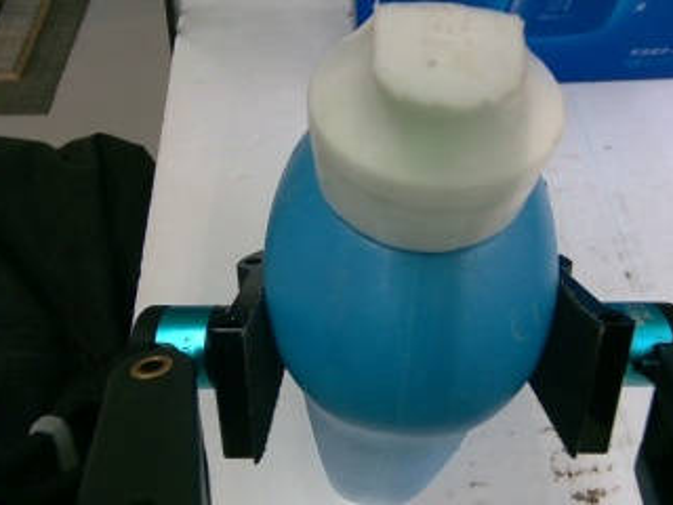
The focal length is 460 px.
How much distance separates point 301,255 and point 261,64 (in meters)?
0.328

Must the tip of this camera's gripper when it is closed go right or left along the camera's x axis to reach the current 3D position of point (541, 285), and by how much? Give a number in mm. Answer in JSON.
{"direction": "right", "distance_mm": 19}

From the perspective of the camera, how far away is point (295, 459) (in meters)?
0.234

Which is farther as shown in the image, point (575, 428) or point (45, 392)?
point (45, 392)

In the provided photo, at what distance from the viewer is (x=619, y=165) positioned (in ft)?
0.981

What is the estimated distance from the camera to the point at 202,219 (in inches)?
11.75

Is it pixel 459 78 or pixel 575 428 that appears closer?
pixel 459 78

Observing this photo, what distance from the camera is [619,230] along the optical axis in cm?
27.9

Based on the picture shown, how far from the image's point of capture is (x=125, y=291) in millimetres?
331

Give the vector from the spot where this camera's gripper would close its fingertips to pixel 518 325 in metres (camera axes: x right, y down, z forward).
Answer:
(0.015, 0.004, -0.045)

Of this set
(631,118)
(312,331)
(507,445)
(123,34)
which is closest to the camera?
(312,331)

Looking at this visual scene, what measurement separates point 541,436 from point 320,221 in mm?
222

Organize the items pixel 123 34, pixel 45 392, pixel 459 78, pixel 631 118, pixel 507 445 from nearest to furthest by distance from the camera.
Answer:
pixel 459 78, pixel 507 445, pixel 45 392, pixel 631 118, pixel 123 34

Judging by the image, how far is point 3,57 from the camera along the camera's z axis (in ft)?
4.036

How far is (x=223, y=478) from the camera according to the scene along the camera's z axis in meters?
0.233

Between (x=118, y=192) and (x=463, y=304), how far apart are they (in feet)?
1.152

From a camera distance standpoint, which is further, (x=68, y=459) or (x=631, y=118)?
(x=631, y=118)

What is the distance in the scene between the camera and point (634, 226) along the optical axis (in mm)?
279

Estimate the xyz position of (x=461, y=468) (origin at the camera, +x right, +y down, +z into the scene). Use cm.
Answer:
(6.3, 10.9, 22.8)

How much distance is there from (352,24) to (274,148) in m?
0.135

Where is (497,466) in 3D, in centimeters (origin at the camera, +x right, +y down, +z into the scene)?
(8.1, 10.8, 22.7)

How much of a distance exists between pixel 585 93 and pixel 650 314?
312mm

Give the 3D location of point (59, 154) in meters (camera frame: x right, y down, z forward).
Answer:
(-0.215, -0.076, 0.361)

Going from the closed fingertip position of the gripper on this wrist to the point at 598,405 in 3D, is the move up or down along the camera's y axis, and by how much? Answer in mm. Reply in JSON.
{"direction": "down", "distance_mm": 19}

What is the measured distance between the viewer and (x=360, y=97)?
51 mm

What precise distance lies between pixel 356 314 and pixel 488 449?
20.5cm

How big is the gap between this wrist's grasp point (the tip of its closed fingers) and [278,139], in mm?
233
